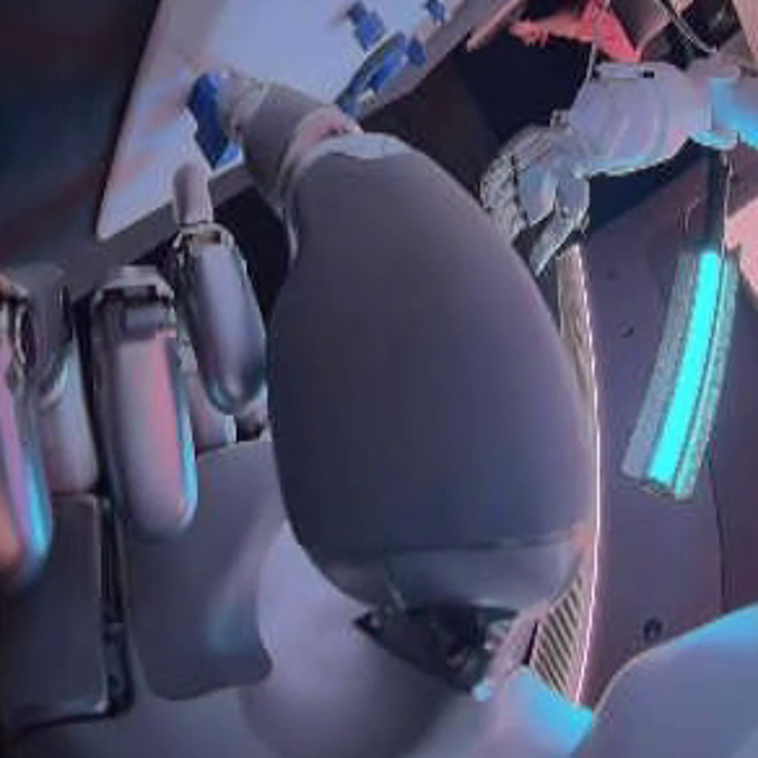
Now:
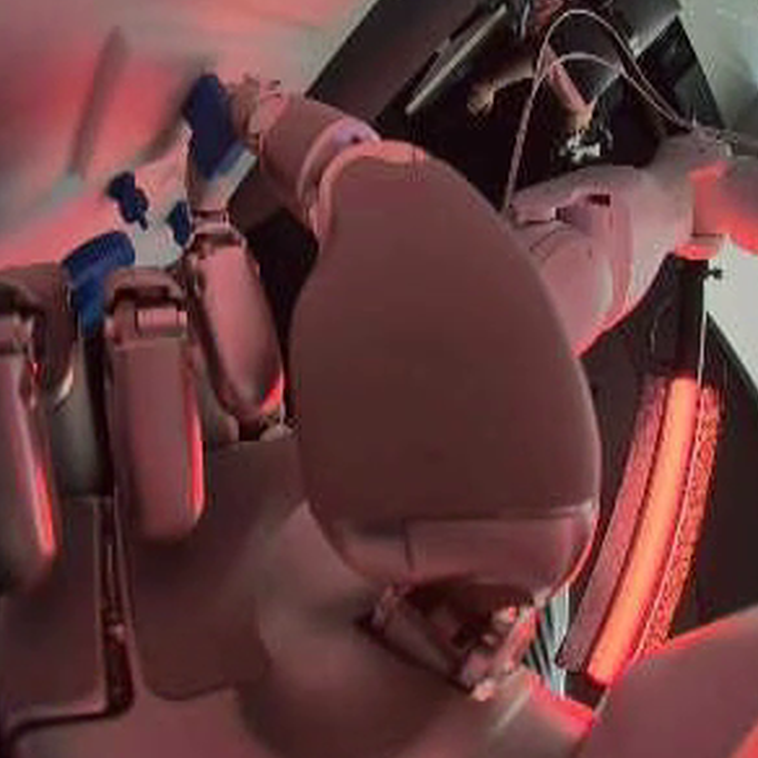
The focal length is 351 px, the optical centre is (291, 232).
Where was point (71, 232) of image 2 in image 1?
[408, 17]
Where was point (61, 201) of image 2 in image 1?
out of view
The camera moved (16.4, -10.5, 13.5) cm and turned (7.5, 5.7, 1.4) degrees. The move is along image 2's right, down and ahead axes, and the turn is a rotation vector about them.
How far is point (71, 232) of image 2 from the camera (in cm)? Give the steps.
Match in image 1: (408, 17)
Lens distortion: too large to triangulate
Estimated depth ≈ 14.1 cm
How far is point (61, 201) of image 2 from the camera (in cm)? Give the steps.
Match in image 1: out of view, so can't triangulate
Estimated depth ≈ 11.9 cm
